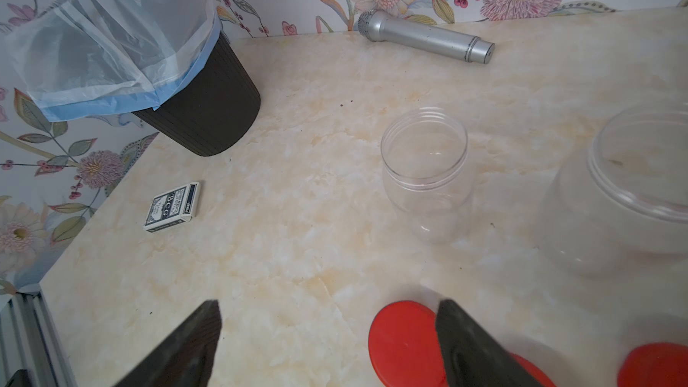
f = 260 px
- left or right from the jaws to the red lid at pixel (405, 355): right
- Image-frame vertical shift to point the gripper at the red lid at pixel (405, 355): down
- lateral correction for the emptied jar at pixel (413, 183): right
